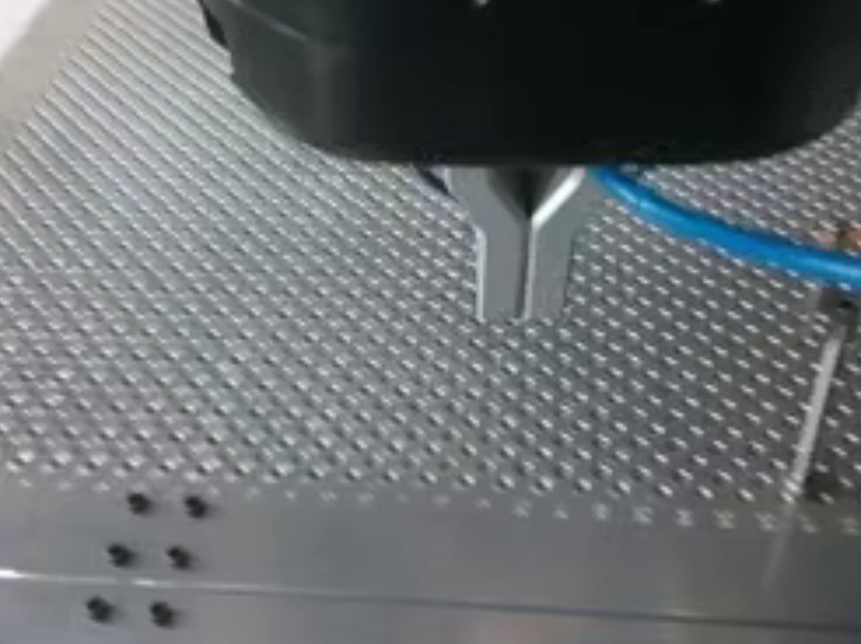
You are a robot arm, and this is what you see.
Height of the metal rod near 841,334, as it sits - 11.2 centimeters
